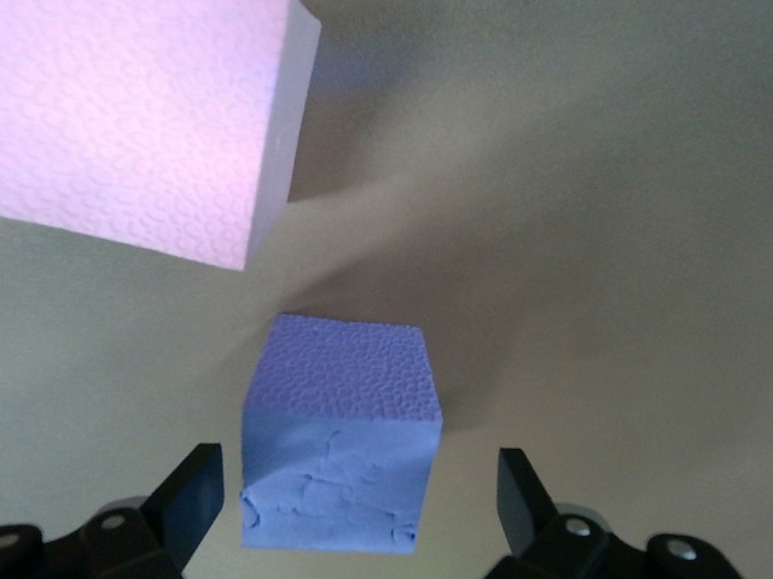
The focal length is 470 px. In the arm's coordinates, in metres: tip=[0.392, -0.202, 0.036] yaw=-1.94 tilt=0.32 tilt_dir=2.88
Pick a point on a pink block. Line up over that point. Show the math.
Pink block: at (145, 122)
Spot straight below the gripper: (360, 471)
Error right in the picture ≈ -0.039 m
Error up in the picture ≈ 0.118 m
Picture right, in the arm's axes = (cos(yaw), sin(yaw)) = (cos(-1.94), sin(-1.94)) = (-0.361, -0.933)
Picture up, in the arm's axes = (-sin(yaw), cos(yaw)) = (0.933, -0.361)
Move = error right · picture right + error up · picture up = -0.039 · (-0.361, -0.933) + 0.118 · (0.933, -0.361) = (0.124, -0.006) m
Target = tip + move = (0.392, -0.202) + (0.124, -0.006) = (0.516, -0.208) m
Length of the move = √(0.124² + (-0.006)²) = 0.124 m
Lined up before moving (within 0.02 m)? 0.124 ≥ 0.02, so no
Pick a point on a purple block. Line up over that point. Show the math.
Purple block: at (339, 448)
Spot straight below the gripper: (360, 471)
Error right in the picture ≈ -0.006 m
Error up in the picture ≈ 0.023 m
Picture right, in the arm's axes = (cos(yaw), sin(yaw)) = (cos(-1.94), sin(-1.94)) = (-0.361, -0.933)
Picture up, in the arm's axes = (-sin(yaw), cos(yaw)) = (0.933, -0.361)
Move = error right · picture right + error up · picture up = -0.006 · (-0.361, -0.933) + 0.023 · (0.933, -0.361) = (0.024, -0.003) m
Target = tip + move = (0.392, -0.202) + (0.024, -0.003) = (0.416, -0.205) m
Length of the move = √(0.024² + (-0.003)²) = 0.024 m
Lined up before moving (within 0.02 m)? 0.024 ≥ 0.02, so no
